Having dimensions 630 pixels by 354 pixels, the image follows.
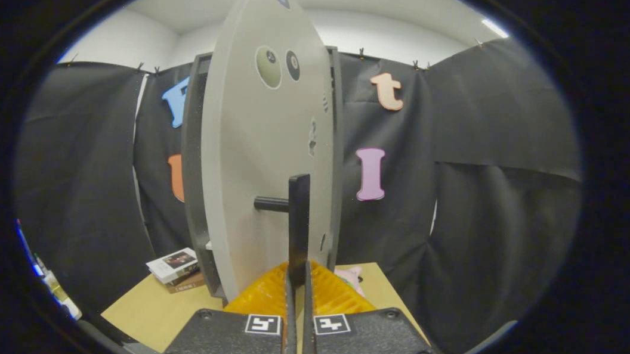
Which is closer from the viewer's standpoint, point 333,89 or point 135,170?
point 333,89

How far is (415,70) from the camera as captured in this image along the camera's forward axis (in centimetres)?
95.4

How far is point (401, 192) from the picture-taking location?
996mm

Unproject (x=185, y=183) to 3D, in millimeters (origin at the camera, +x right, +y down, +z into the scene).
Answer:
(-328, 14, 408)

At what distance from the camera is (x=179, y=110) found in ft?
2.770

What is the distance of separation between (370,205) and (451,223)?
0.505m

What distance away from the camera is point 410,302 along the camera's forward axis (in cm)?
90.8

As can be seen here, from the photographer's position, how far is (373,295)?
653 mm

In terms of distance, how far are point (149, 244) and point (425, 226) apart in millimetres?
1726

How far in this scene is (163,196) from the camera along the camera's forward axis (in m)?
0.823

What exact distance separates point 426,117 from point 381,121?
32.0cm

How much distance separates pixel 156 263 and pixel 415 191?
1385 mm

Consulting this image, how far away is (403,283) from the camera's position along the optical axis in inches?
39.42

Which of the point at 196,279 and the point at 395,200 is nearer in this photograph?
the point at 196,279

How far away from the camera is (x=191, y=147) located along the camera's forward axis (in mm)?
424

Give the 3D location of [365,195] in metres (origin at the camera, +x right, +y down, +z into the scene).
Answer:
(0.268, 0.111, 0.990)

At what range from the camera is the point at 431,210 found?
983 mm

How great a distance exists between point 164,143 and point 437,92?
1651 millimetres

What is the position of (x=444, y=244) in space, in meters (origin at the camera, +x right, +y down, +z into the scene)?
(0.757, 0.420, 0.838)

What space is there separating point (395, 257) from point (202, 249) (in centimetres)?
105.5

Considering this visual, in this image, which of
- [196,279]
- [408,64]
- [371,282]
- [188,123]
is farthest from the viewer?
[408,64]

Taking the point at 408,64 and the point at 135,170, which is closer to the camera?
the point at 135,170

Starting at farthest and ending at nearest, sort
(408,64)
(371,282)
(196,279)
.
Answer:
(408,64) > (371,282) > (196,279)
